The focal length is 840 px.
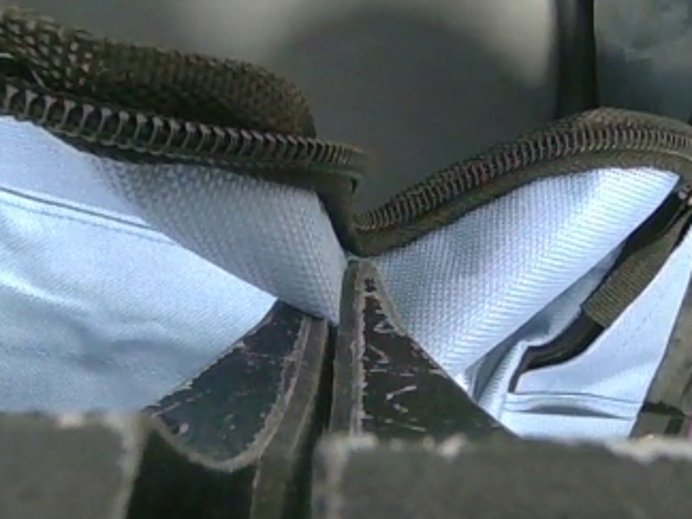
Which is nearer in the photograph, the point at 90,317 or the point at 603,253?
the point at 603,253

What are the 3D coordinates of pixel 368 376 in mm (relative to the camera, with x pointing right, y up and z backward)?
(2, -12, -92)

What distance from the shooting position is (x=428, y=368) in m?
0.10

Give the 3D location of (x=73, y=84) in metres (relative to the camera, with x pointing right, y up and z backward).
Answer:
(-0.039, 0.025, -0.118)

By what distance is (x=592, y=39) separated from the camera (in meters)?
0.29

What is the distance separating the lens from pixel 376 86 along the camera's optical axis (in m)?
0.30

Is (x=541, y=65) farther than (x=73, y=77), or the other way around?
(x=541, y=65)

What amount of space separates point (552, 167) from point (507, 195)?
0.01 meters

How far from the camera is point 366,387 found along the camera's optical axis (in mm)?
89

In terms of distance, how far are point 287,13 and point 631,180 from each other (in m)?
0.16

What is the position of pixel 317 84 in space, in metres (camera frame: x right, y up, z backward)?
(-0.010, 0.062, -0.293)

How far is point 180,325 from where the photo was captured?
28.2 centimetres

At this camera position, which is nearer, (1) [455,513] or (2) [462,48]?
(1) [455,513]

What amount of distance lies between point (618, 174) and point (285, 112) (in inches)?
2.67

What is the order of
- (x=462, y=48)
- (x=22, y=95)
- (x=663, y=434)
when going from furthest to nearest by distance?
(x=663, y=434) > (x=462, y=48) > (x=22, y=95)

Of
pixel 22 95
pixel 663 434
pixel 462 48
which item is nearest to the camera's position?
pixel 22 95

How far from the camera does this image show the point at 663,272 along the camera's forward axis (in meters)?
0.18

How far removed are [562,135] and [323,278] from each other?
0.06m

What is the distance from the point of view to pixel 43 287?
0.892 feet

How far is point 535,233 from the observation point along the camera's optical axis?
15.9 centimetres

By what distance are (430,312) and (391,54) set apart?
15.8 centimetres

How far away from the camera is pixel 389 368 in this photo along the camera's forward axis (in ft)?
0.31

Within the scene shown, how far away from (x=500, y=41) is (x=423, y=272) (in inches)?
6.45
